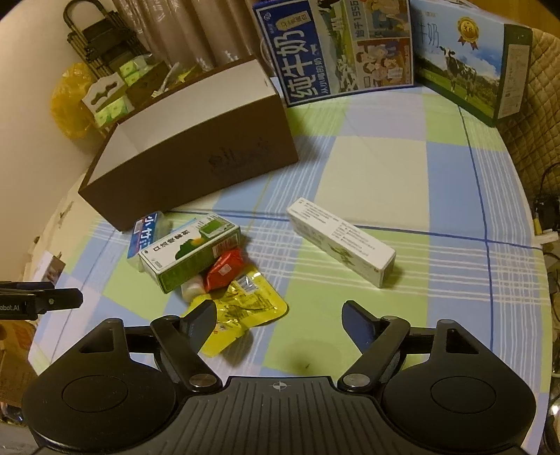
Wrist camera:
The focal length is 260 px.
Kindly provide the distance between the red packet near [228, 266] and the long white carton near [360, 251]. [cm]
13.8 cm.
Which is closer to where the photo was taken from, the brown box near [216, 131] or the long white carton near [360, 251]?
The long white carton.
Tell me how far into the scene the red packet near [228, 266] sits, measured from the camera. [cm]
27.7 cm.
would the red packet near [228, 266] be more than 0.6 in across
Yes.
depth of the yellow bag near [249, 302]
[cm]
26.7 cm.
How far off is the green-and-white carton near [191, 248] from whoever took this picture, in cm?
27.3 cm.
